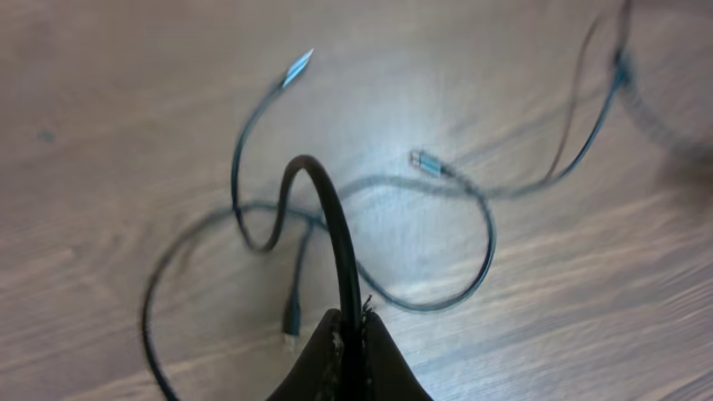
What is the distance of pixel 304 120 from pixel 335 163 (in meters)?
0.05

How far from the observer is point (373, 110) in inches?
12.94

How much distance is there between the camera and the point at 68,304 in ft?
1.02

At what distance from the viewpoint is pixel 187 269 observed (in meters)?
0.32

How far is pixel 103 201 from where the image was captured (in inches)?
12.48

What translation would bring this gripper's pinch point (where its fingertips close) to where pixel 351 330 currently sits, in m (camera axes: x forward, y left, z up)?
(-0.008, 0.001, 0.003)

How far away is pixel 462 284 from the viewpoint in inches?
12.69

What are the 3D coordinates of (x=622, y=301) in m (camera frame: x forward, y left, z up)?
(0.325, -0.240, -0.091)

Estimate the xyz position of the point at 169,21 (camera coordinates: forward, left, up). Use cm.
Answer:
(32.7, 17.2, 16.4)

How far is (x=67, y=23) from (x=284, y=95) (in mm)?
207

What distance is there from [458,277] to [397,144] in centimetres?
13.2

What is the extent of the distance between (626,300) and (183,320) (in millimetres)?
397

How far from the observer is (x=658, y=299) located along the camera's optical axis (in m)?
0.33

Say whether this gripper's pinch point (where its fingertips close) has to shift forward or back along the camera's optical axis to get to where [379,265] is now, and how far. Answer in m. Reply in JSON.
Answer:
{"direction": "forward", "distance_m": 0.226}

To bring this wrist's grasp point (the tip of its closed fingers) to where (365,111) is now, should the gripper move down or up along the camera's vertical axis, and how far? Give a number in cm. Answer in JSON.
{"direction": "up", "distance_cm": 11.5}

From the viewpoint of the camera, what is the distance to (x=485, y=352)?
1.048ft

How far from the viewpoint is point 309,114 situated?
327mm

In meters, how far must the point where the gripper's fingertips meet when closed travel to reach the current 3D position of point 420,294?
0.24

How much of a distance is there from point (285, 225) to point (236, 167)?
0.07 metres

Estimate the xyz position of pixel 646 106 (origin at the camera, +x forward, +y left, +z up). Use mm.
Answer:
(337, -271, 89)

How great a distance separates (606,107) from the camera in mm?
335

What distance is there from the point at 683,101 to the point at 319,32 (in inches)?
13.70
